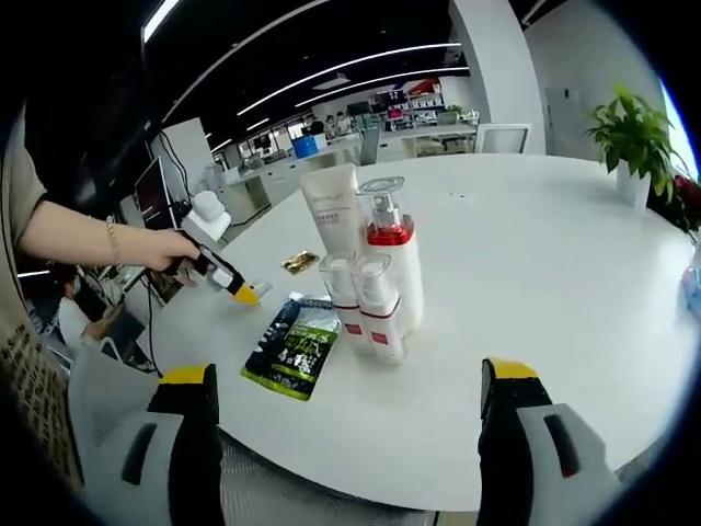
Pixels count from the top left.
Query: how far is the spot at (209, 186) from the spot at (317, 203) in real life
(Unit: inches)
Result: 163.0
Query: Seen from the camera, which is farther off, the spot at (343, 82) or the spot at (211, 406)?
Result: spot at (343, 82)
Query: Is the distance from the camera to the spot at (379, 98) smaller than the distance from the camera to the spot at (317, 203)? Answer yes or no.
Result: No
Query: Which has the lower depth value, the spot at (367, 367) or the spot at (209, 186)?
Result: spot at (367, 367)
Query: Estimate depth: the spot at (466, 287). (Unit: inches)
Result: 10.8
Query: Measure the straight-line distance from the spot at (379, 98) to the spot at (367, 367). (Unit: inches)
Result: 201.9
